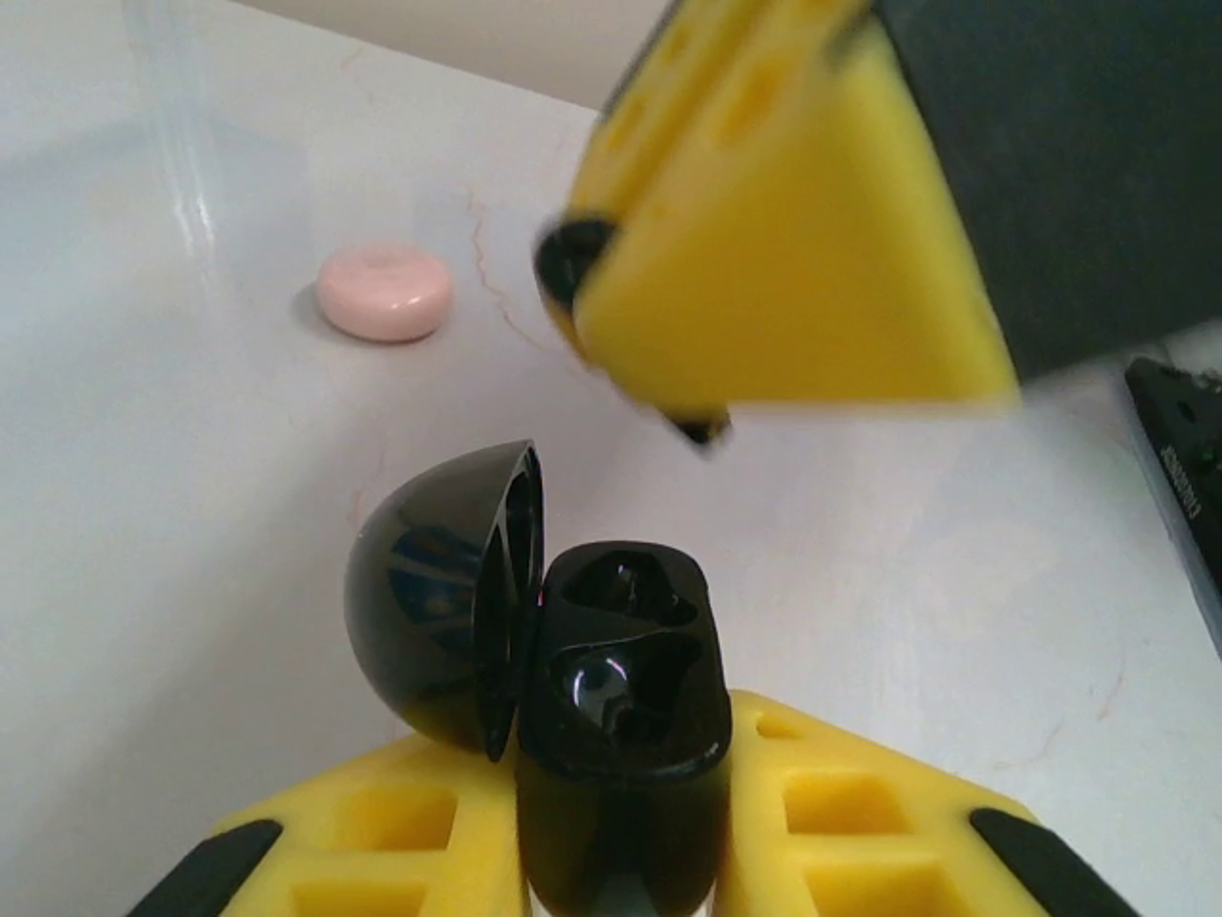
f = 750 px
> Imagine sliding the black charging case seen at (621, 669) to where the pale pink round case seen at (384, 291) is: how far left/right, up/down and forward/back does it go, by the camera's axes?
3.3 inches left, 3.2 inches up, 7.6 inches forward
> From what you can see, is the pale pink round case seen at (384, 291) too wide to fit between fingers opened to 4.2 inches? Write 1 for yes and 0 for no.
0
